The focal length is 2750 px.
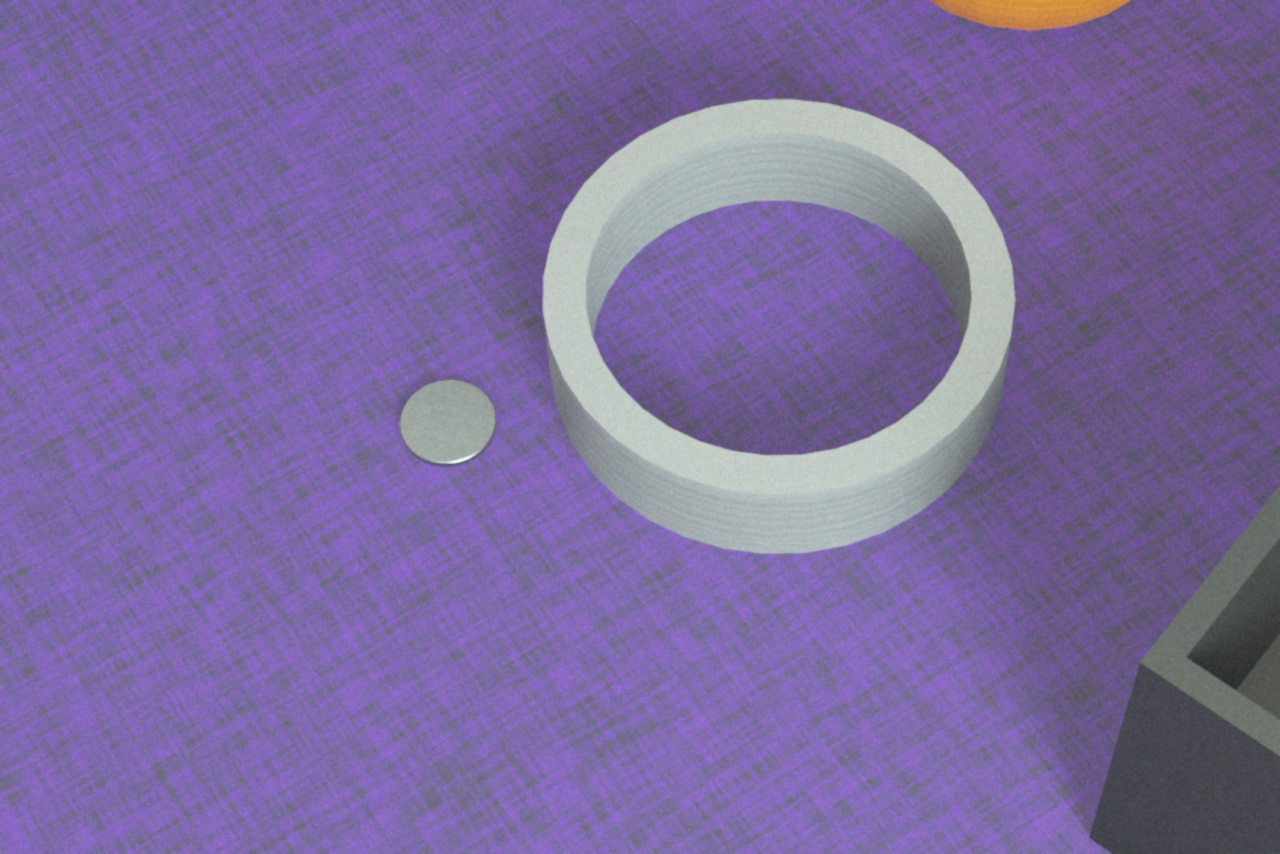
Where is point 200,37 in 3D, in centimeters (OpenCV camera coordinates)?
(-9.7, -8.6, 60.8)

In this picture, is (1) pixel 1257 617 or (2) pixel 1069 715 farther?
(2) pixel 1069 715

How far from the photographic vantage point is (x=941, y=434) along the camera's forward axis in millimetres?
524

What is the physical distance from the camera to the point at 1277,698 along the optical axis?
0.517m

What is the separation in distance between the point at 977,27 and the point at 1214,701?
211mm

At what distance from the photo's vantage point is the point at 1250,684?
518mm

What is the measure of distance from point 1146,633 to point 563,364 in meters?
0.124

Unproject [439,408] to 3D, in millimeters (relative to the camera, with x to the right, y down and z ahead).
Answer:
(-41, -4, 556)

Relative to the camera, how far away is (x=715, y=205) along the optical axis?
1.902ft

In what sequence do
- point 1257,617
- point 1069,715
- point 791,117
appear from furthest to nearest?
point 791,117 > point 1069,715 > point 1257,617

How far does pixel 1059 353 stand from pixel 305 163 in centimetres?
16.5

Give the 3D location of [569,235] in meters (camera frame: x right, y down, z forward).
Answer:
(-0.014, -0.038, 0.549)

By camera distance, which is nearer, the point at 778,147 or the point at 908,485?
the point at 908,485

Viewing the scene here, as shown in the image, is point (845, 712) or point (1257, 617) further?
point (845, 712)

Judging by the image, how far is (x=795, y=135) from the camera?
56.1 cm

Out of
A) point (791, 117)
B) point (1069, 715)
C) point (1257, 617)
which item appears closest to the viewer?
point (1257, 617)

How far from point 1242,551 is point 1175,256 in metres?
0.132

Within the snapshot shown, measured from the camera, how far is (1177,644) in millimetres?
444

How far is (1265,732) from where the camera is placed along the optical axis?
436 millimetres

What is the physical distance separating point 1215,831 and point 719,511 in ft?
0.375

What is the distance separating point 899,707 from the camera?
1.711ft

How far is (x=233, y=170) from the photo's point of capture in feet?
1.935

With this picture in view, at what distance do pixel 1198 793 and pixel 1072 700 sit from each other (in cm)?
6.0
